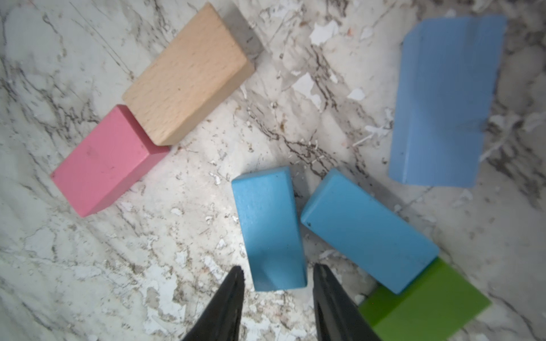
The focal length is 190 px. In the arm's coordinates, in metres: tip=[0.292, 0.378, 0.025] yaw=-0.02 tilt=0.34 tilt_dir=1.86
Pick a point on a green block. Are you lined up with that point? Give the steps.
Green block: at (425, 300)
Spot straight below the gripper: (276, 274)
Error right in the picture ~ 0.070 m
Error up in the picture ~ -0.005 m
Picture right, in the arm's axes = (cos(yaw), sin(yaw)) = (cos(-0.02), sin(-0.02)) = (1.000, -0.020)
Picture up, in the arm's axes = (-sin(yaw), cos(yaw)) = (0.020, 1.000)
Move = error right * picture right + error up * picture up = 0.070 * (1.000, -0.020) + (-0.005) * (0.020, 1.000) = (0.070, -0.006) m
Target = tip + move = (0.292, 0.378) + (0.070, -0.006) = (0.362, 0.372) m
Length of the move = sqrt(0.070**2 + (-0.006)**2) = 0.070 m
Lined up (within 0.02 m)? 0.070 >= 0.02, so no
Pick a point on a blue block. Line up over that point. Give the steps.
Blue block: at (271, 227)
Spot straight below the gripper: (276, 274)
Error right in the picture ~ -0.002 m
Error up in the picture ~ 0.024 m
Picture right, in the arm's axes = (cos(yaw), sin(yaw)) = (cos(-0.02), sin(-0.02)) = (1.000, -0.020)
Picture up, in the arm's axes = (-sin(yaw), cos(yaw)) = (0.020, 1.000)
Move = error right * picture right + error up * picture up = -0.002 * (1.000, -0.020) + 0.024 * (0.020, 1.000) = (-0.002, 0.024) m
Target = tip + move = (0.292, 0.378) + (-0.002, 0.024) = (0.290, 0.402) m
Length of the move = sqrt((-0.002)**2 + 0.024**2) = 0.024 m
Lined up already (within 0.02 m)? 0.024 >= 0.02, so no
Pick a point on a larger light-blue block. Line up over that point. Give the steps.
Larger light-blue block: at (443, 100)
Spot straight below the gripper: (276, 274)
Error right in the picture ~ 0.067 m
Error up in the picture ~ 0.079 m
Picture right, in the arm's axes = (cos(yaw), sin(yaw)) = (cos(-0.02), sin(-0.02)) = (1.000, -0.020)
Picture up, in the arm's axes = (-sin(yaw), cos(yaw)) = (0.020, 1.000)
Move = error right * picture right + error up * picture up = 0.067 * (1.000, -0.020) + 0.079 * (0.020, 1.000) = (0.069, 0.078) m
Target = tip + move = (0.292, 0.378) + (0.069, 0.078) = (0.361, 0.456) m
Length of the move = sqrt(0.069**2 + 0.078**2) = 0.104 m
Lined up already (within 0.02 m)? 0.104 >= 0.02, so no
